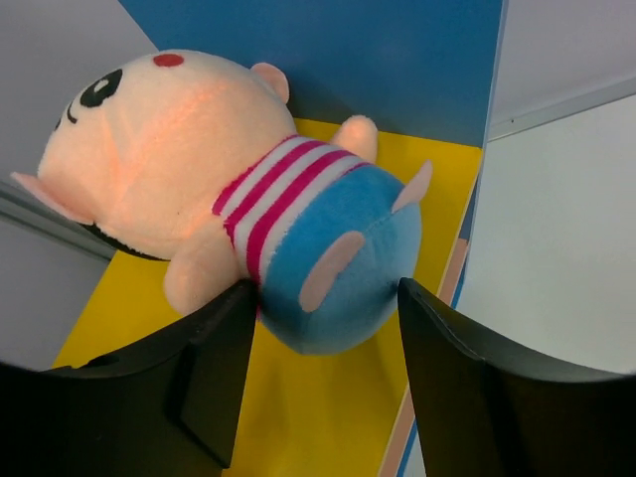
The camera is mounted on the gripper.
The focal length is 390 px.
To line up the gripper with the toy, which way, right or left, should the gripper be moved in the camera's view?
Left
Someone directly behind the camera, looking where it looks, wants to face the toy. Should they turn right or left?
Left
